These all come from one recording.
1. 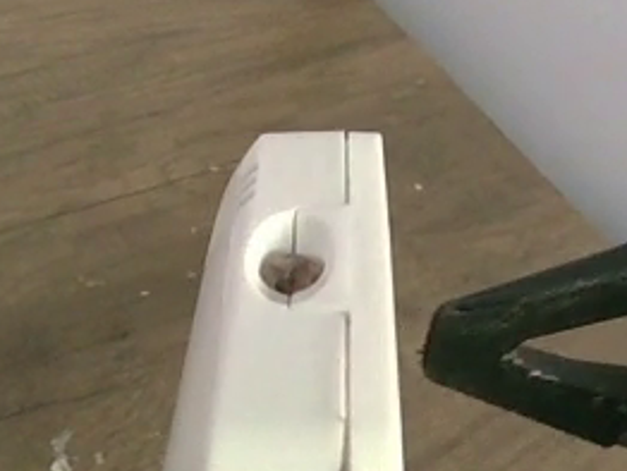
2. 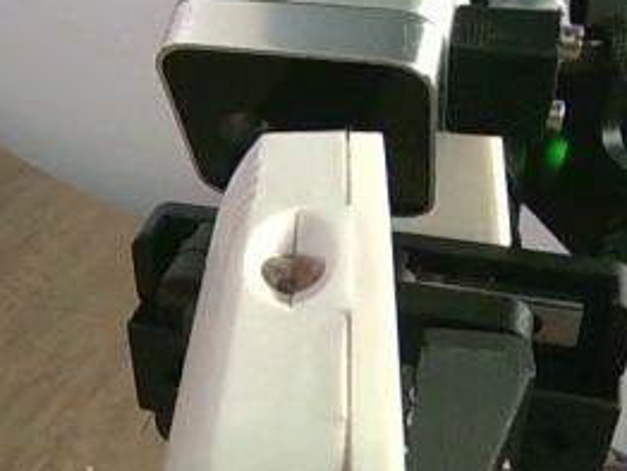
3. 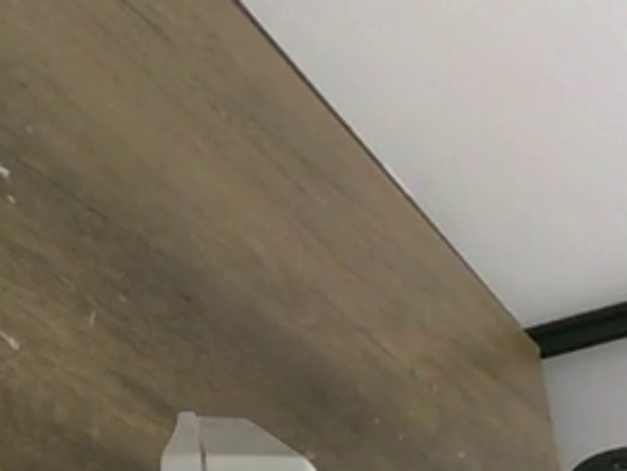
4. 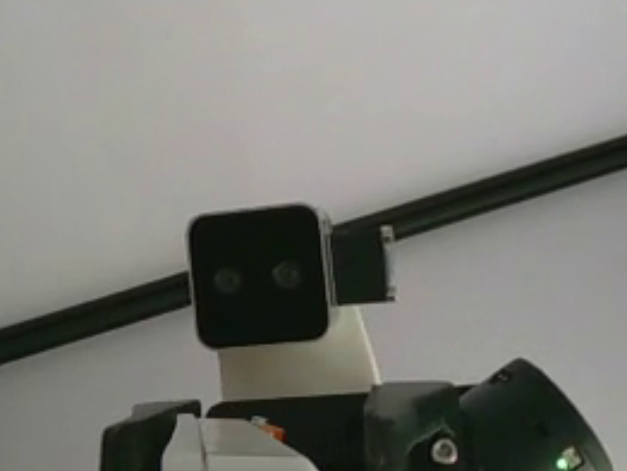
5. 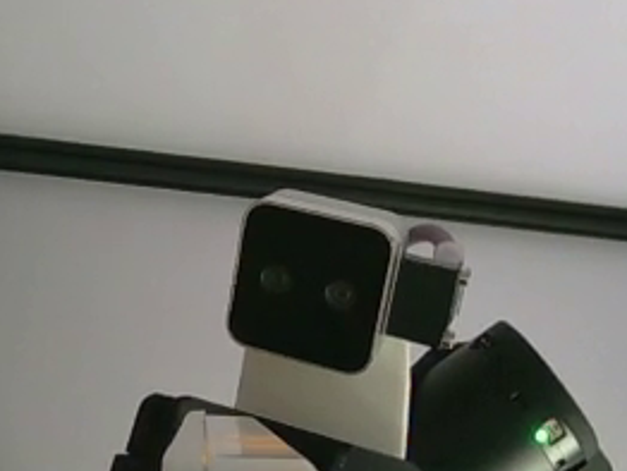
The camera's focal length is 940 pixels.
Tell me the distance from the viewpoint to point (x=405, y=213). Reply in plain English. 1.03 meters.
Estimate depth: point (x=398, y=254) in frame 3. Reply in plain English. 0.72 meters from the camera.
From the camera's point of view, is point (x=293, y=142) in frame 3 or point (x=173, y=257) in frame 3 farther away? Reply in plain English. The more distant is point (x=293, y=142) in frame 3.
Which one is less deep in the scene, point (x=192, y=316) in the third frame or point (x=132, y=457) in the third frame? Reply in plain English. Point (x=132, y=457) in the third frame, by the look of it.
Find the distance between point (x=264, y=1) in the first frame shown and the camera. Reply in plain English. Around 0.73 meters.
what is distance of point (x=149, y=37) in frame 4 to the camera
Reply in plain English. 0.72 meters from the camera.
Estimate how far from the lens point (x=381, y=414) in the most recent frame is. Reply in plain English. The depth is 0.26 meters.
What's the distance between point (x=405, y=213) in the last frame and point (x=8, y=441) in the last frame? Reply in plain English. They're about 0.48 meters apart.
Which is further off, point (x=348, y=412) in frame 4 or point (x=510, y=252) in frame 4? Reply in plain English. The farther one is point (x=510, y=252) in frame 4.
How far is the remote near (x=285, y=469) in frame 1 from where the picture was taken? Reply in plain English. The remote near (x=285, y=469) in frame 1 sits about 0.07 meters away.
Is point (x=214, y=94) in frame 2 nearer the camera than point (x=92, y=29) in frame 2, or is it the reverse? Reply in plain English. Should be point (x=214, y=94) in frame 2.
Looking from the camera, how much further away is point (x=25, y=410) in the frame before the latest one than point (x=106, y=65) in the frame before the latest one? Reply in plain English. Point (x=25, y=410) in the frame before the latest one is 0.24 meters farther back.
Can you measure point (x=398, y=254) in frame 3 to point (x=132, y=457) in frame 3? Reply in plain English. I'd say 0.39 meters.
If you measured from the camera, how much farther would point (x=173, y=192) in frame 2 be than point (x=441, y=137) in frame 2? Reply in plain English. Roughly 0.66 meters.
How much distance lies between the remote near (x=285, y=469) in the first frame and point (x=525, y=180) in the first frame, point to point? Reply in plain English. It's about 0.70 meters.
